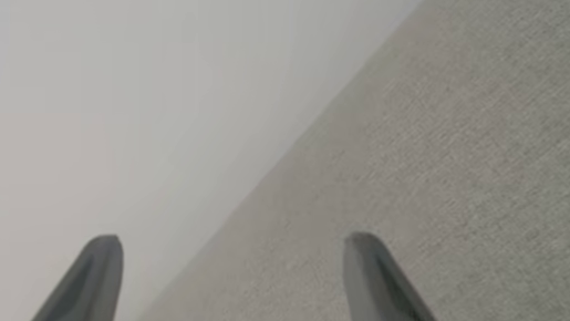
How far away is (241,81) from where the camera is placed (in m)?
0.589

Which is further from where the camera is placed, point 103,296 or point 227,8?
point 227,8

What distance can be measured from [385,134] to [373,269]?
236mm

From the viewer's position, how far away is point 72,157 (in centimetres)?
57.5

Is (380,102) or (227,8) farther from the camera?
(227,8)

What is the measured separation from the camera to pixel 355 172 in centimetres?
33.2

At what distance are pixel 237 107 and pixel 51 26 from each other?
0.212 metres

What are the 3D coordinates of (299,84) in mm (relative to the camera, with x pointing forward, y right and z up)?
(602, 14, 83)

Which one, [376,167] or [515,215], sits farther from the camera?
[376,167]

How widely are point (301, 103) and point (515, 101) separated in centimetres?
37.0

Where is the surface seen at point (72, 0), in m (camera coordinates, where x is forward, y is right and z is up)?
(0.520, -0.212, 0.160)

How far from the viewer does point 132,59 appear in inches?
21.87

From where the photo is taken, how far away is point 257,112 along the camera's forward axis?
1.995 ft

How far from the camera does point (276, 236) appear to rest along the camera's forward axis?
1.244 feet

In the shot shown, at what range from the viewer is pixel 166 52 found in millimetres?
559

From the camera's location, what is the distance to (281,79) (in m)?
0.596

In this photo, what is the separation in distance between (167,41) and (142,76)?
0.154 feet

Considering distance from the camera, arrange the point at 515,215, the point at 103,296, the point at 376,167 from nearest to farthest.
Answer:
the point at 103,296 → the point at 515,215 → the point at 376,167

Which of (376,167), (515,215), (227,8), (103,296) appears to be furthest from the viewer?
(227,8)

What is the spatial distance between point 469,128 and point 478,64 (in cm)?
4.0

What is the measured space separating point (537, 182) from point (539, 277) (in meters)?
0.039

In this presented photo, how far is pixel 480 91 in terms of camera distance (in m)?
0.277

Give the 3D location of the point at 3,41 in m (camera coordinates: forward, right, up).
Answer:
(0.517, -0.283, 0.120)
